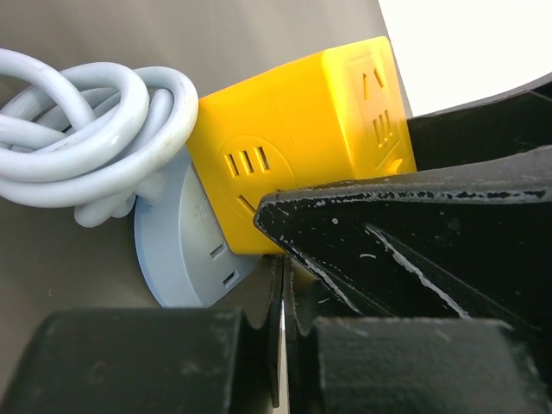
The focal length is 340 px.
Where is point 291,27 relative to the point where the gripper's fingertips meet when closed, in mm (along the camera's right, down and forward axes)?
(7, -151, 96)

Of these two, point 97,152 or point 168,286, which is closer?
point 97,152

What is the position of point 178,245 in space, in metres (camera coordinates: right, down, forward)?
(-0.036, 0.013, 0.119)

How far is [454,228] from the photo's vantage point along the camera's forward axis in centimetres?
7.5

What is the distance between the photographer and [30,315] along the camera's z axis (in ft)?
0.344

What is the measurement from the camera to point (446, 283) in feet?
0.266

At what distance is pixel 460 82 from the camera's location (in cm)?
47.1

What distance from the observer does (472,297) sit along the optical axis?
7.9cm

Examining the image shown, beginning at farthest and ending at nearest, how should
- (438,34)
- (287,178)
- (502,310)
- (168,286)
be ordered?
(438,34) → (168,286) → (287,178) → (502,310)

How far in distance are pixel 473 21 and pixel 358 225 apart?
1.555 ft

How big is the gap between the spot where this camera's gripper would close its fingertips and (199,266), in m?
0.040

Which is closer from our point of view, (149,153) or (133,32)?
(149,153)

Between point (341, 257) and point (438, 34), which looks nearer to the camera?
point (341, 257)

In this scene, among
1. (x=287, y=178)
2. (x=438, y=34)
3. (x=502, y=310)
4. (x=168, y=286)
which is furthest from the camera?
(x=438, y=34)

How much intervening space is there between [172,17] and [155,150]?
0.354ft

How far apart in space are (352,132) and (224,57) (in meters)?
0.124

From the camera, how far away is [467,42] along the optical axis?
1.449 ft

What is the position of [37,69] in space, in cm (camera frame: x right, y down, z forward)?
(-6.6, -3.7, 9.0)

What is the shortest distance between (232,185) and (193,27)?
0.340ft

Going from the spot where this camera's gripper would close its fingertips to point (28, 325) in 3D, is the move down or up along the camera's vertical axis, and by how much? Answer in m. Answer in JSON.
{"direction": "down", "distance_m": 0.018}

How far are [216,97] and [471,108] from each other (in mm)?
94

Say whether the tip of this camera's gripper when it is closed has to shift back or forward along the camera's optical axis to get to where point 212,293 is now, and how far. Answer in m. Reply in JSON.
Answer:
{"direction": "back", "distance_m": 0.022}

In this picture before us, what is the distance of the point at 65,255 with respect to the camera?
0.375 feet

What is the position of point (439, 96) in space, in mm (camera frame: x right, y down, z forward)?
(235, -164, 493)

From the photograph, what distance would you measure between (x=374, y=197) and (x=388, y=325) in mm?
53

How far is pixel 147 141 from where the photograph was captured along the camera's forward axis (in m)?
0.090

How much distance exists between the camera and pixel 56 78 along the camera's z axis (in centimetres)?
9.1
